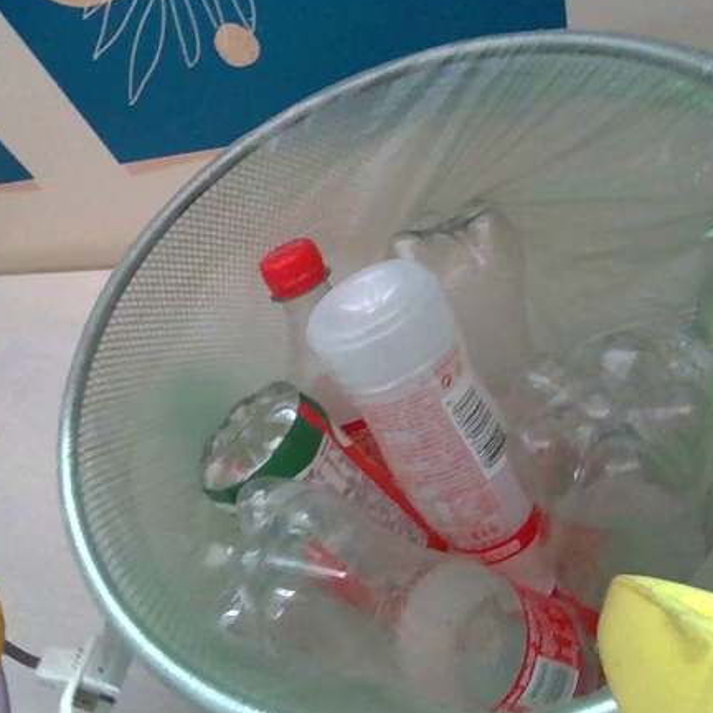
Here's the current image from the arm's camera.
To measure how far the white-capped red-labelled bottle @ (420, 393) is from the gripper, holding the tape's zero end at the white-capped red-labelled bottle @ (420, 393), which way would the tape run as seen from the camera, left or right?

Left.

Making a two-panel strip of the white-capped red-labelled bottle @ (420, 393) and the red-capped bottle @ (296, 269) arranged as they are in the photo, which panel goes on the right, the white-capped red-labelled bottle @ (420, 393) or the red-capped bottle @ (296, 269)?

The white-capped red-labelled bottle.

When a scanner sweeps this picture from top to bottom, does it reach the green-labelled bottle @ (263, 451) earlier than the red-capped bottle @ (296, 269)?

No.

